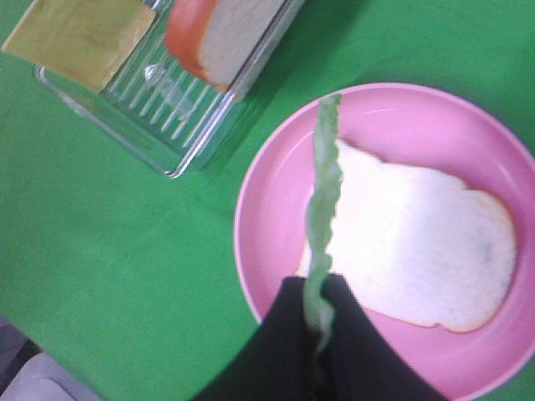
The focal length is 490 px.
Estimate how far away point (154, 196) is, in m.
0.381
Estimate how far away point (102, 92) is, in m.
0.398
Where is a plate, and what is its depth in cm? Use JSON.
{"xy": [410, 125], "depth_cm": 32.6}
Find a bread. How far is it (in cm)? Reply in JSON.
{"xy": [421, 247], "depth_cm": 30.4}
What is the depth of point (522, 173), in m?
0.296
